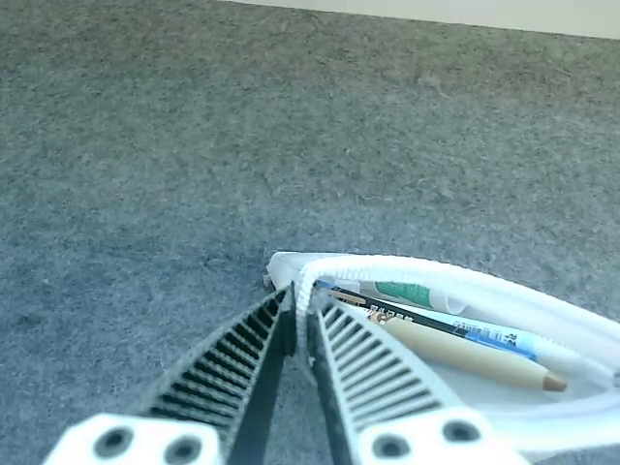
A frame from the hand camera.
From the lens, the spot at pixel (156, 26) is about 437 millimeters away.
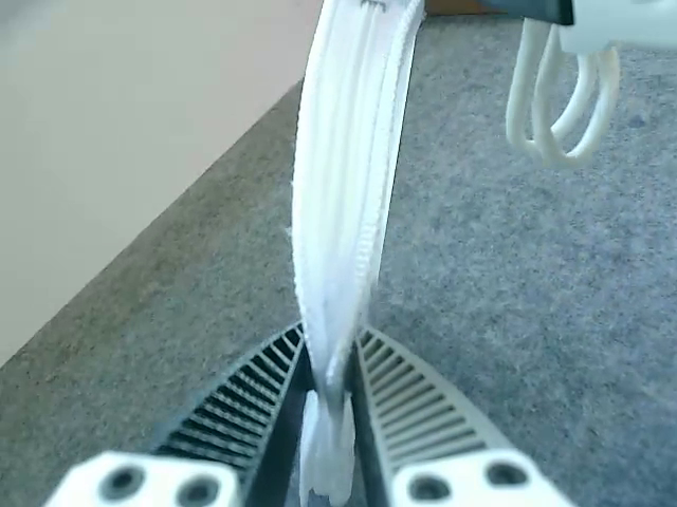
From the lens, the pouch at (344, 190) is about 105 millimeters away.
